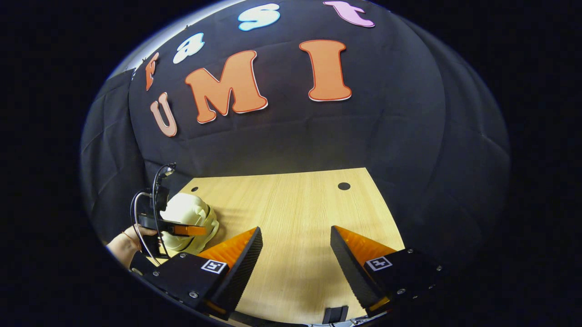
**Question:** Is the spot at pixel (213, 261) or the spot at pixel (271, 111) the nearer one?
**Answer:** The spot at pixel (213, 261).

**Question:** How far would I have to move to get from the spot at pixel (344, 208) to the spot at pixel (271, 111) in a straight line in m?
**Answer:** Roughly 0.499 m.

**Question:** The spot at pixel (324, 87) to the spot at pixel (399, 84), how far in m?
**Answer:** Roughly 0.332 m.

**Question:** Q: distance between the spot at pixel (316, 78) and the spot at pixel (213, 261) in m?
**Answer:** Roughly 0.581 m.

